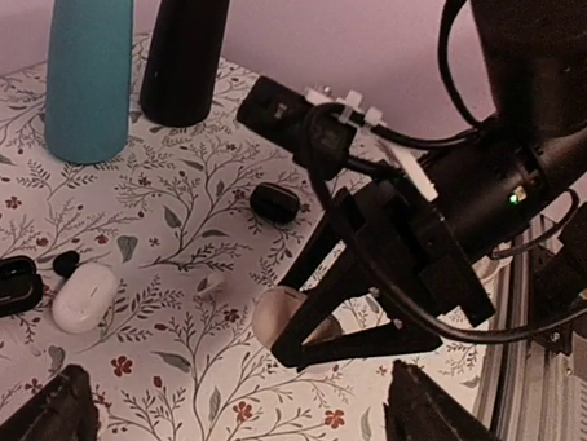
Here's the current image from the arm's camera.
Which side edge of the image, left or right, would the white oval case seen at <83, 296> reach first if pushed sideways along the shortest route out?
left
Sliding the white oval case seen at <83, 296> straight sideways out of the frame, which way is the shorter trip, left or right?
left
